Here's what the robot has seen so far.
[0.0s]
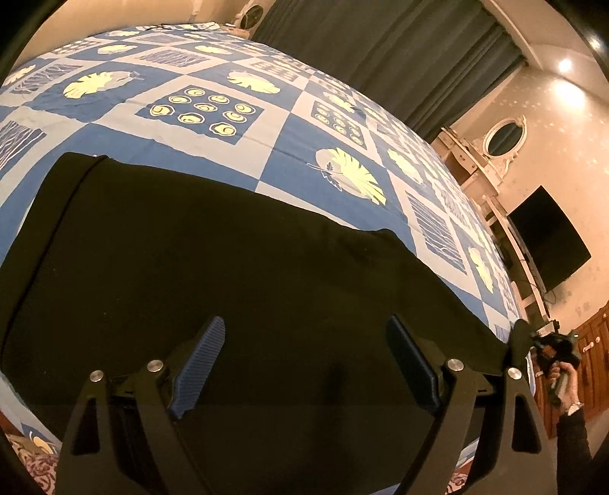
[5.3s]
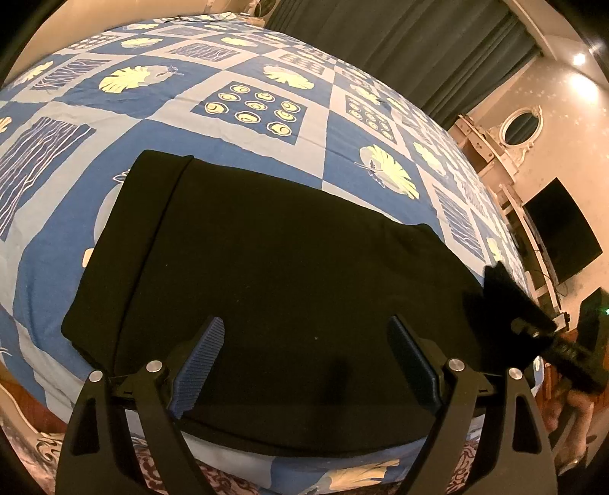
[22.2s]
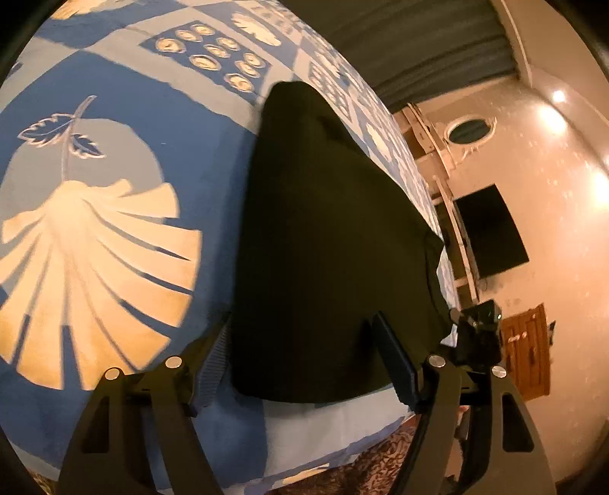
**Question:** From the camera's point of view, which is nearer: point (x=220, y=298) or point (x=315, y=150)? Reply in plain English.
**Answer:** Point (x=220, y=298) is in front.

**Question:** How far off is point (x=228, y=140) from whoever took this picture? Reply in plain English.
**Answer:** That's 6.2 in.

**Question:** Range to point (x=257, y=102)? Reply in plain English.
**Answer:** Approximately 8.0 in.

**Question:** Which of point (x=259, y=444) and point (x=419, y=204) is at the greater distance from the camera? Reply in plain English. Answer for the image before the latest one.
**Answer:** The more distant is point (x=419, y=204).

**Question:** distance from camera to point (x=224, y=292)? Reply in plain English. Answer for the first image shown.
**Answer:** Maybe 5.0 in.

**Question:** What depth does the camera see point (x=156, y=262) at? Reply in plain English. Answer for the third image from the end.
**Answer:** Roughly 4.4 in from the viewpoint.

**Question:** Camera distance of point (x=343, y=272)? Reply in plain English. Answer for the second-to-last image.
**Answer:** Approximately 6.8 in.

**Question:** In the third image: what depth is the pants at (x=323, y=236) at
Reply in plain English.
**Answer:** 5.3 in from the camera.

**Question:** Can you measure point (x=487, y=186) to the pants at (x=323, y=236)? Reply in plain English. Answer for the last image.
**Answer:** Close to 106.9 in.

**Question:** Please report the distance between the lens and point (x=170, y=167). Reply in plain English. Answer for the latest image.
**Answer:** 4.5 in from the camera.

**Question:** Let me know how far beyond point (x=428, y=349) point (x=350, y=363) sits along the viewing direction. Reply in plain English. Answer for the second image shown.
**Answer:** It's 2.3 in deeper.

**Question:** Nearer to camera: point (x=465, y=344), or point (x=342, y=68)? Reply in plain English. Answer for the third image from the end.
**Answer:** Point (x=465, y=344) is the nearer one.

